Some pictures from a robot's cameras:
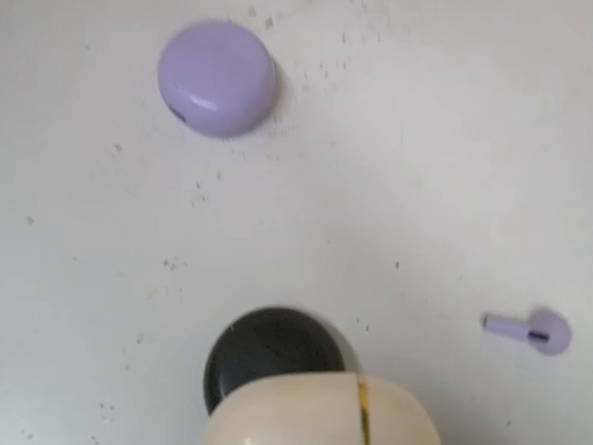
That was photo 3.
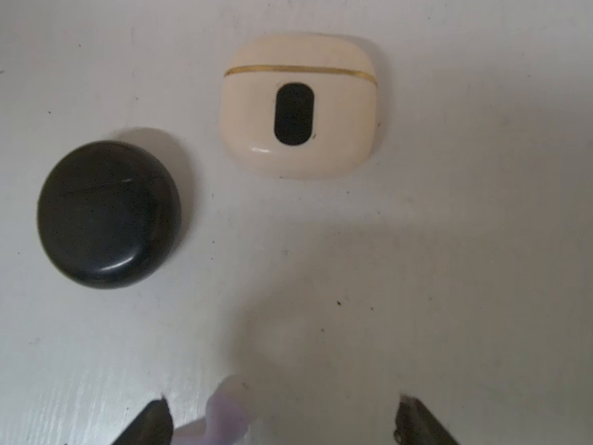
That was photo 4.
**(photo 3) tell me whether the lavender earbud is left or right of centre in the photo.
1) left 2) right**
2

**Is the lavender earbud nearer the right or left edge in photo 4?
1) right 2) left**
2

